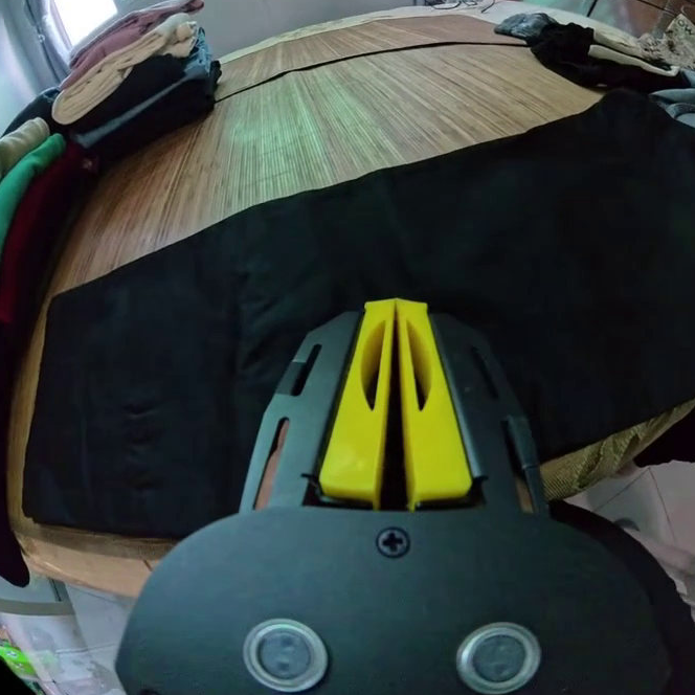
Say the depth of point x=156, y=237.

33.9 centimeters

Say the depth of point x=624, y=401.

13.6 centimeters

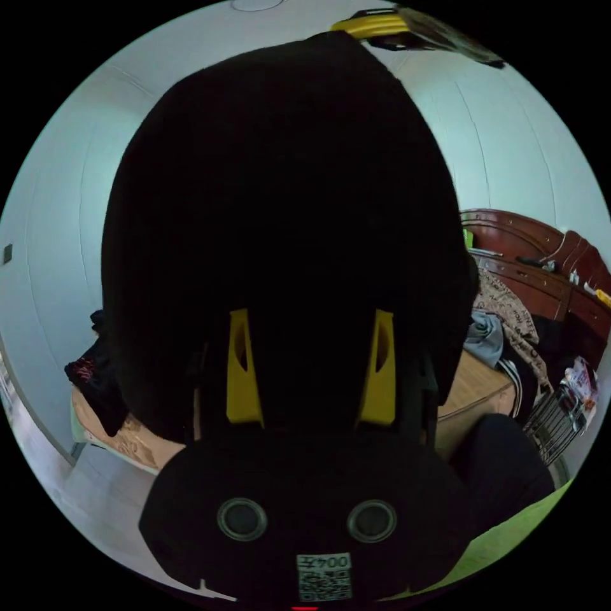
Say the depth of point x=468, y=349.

62.9 centimeters

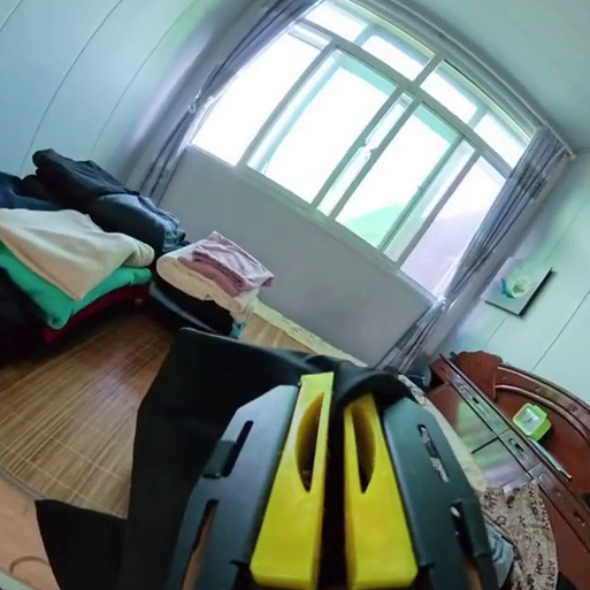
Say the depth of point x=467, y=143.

319.4 centimeters

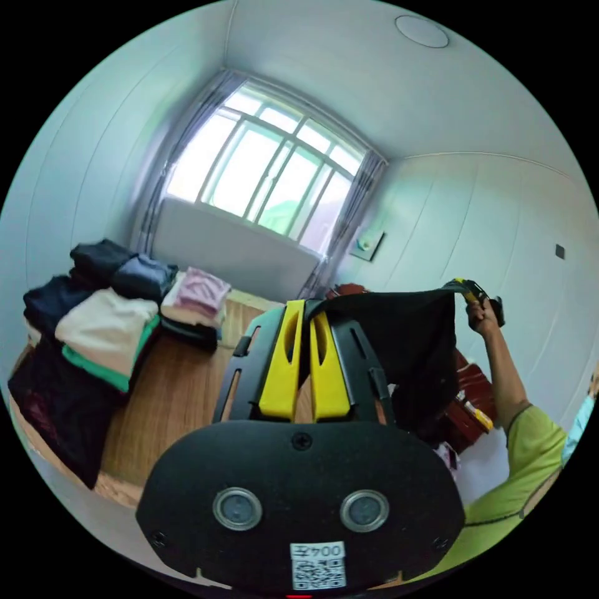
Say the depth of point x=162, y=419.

51.1 centimeters

